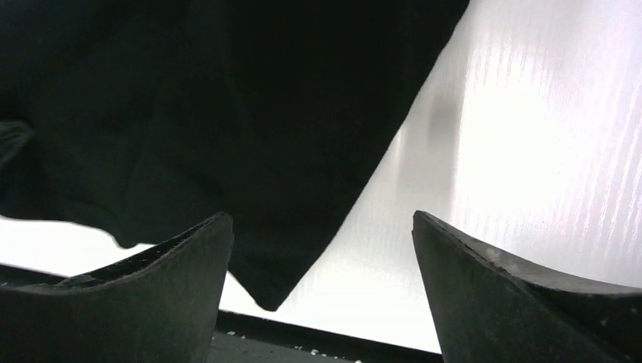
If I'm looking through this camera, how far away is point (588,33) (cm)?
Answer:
Point (588,33) sits about 13.8 centimeters away.
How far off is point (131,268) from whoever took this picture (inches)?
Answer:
Around 3.3 inches.
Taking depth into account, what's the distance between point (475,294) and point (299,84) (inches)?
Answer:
About 5.2 inches.
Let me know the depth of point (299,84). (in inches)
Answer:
I'd estimate 6.9 inches.
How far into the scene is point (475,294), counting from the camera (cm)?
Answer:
I'd estimate 8.9 centimeters.
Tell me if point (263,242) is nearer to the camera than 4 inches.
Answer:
no
